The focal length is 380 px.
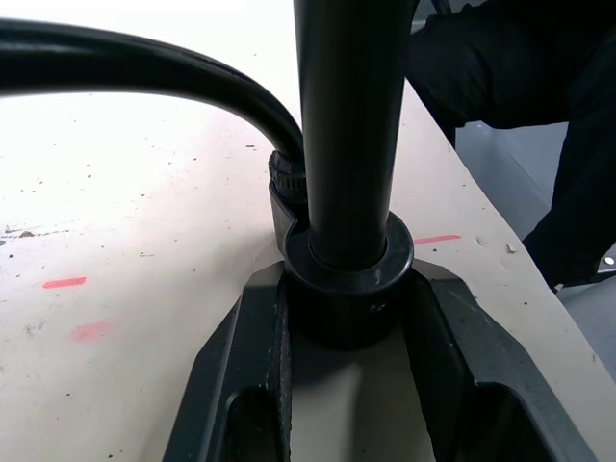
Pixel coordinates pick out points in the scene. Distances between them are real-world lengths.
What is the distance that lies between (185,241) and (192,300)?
0.021 m

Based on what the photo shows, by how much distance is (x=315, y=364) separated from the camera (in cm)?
8.7

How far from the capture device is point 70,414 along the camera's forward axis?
8.0 centimetres

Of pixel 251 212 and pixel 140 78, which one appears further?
pixel 251 212

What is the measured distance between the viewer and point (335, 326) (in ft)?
0.266

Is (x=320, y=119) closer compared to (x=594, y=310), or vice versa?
(x=320, y=119)

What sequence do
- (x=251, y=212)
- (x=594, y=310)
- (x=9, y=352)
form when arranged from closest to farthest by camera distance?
1. (x=9, y=352)
2. (x=251, y=212)
3. (x=594, y=310)

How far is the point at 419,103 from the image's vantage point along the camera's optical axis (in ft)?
0.521

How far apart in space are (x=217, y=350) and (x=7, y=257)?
8.6 cm

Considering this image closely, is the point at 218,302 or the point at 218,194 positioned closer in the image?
the point at 218,302

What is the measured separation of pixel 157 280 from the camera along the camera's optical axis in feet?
0.334

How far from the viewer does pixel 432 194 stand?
124mm

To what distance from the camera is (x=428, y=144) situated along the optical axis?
14.1cm

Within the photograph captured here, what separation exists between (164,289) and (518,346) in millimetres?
82

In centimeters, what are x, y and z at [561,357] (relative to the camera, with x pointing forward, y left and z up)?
(8.7, -5.7, -2.8)

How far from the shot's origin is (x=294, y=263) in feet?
0.256

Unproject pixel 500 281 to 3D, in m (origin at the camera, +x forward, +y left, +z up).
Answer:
(0.101, -0.051, -0.013)

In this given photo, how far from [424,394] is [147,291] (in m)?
0.072

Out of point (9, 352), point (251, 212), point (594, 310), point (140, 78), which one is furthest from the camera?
point (594, 310)

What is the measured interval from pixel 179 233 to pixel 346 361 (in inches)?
2.41

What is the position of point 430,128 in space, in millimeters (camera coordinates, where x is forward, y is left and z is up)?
(147, -47, 41)

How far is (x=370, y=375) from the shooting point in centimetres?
8.5

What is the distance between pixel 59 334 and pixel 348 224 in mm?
77
